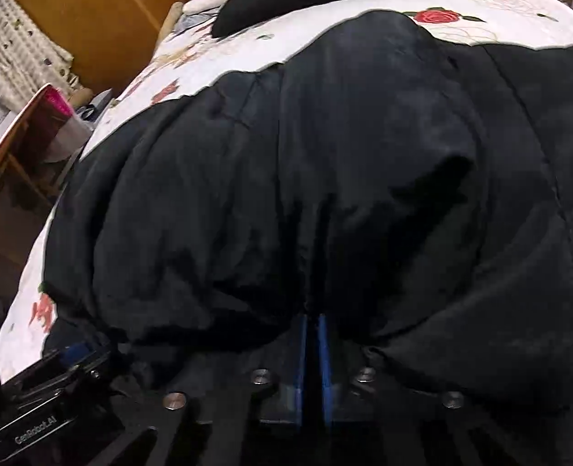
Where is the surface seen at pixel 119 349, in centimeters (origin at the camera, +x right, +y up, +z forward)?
(-11.1, -7.2, 14.7)

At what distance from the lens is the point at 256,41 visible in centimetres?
48.9

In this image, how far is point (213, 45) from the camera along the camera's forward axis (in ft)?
2.083

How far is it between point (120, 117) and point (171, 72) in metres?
0.198

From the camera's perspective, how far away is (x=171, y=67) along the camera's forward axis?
0.718m

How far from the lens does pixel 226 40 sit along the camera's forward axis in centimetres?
60.9

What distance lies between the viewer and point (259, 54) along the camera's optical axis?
42.8 centimetres

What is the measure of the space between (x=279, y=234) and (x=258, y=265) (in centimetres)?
1.7

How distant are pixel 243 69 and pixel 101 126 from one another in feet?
2.252

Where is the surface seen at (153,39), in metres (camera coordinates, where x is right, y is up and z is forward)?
(-0.698, 0.986, 1.054)

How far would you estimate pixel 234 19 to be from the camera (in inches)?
23.43

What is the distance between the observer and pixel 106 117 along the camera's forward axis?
790 mm

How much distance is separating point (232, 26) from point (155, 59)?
0.625 meters

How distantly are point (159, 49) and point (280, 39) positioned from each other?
989mm

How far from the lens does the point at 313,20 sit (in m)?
0.449

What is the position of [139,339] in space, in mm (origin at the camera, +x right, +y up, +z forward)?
(-89, -61, 141)

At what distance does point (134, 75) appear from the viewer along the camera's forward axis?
121.5cm
